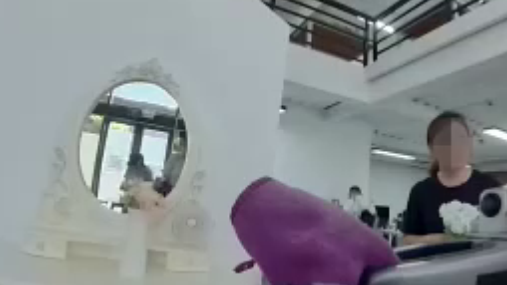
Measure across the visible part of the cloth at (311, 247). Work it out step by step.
True span ~ 7.6 cm
Edges: (231, 214), (374, 274)
Span in the image = sqrt((374 - 231)**2 + (274 - 214)**2) = 155 px
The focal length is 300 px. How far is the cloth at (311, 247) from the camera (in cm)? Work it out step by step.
Depth = focal length * true span / span in the image = 300 * 7.6 / 155 = 14.7 cm
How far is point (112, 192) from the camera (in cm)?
110.5
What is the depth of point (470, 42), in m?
2.326
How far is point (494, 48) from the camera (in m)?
2.091
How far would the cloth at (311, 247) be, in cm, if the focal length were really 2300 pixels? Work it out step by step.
Depth = focal length * true span / span in the image = 2300 * 7.6 / 155 = 112.8 cm
